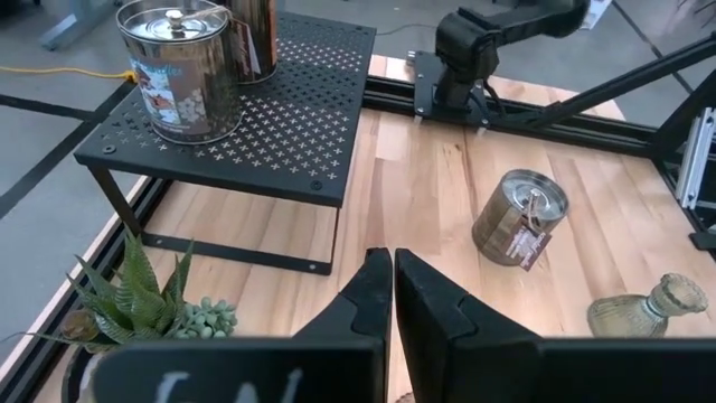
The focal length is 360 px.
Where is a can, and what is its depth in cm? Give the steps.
Pixel: (175, 31)
Edge pixels: (137, 76), (233, 63)
Size in pixels = sqrt((233 - 137)^2 + (76 - 63)^2) = 97 px
Physical size: about 7.0 cm
Distance from the camera = focal length * physical size / size in pixels = 360 * 7.0 / 97 = 26.0 cm
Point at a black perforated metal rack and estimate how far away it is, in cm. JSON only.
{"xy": [282, 158], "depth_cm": 31.2}
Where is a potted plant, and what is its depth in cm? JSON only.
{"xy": [130, 312], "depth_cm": 24.4}
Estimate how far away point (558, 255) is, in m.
0.46
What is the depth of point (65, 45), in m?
2.15
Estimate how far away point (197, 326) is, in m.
0.28
